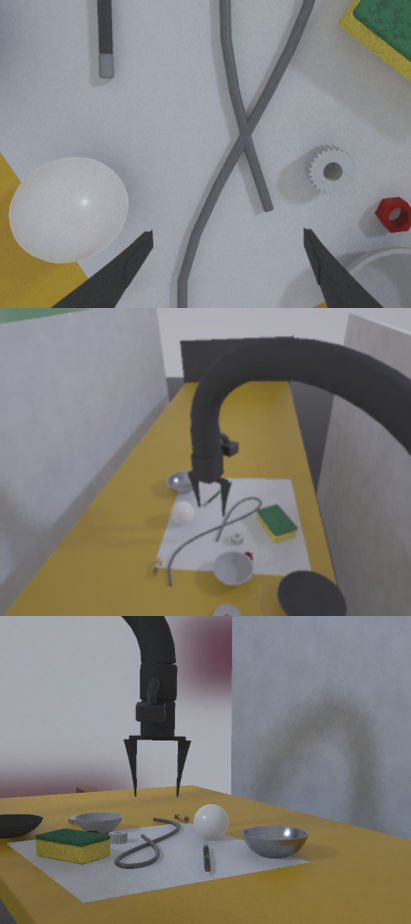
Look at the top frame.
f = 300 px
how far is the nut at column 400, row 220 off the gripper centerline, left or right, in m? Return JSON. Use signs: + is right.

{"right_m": 0.107}

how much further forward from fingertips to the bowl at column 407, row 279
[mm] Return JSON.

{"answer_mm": 70}

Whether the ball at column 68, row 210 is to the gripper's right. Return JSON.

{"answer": false}

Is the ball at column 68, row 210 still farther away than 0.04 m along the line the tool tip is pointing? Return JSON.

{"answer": false}

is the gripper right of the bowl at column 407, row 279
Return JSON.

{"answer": false}

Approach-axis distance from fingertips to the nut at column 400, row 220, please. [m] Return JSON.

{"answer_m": 0.069}

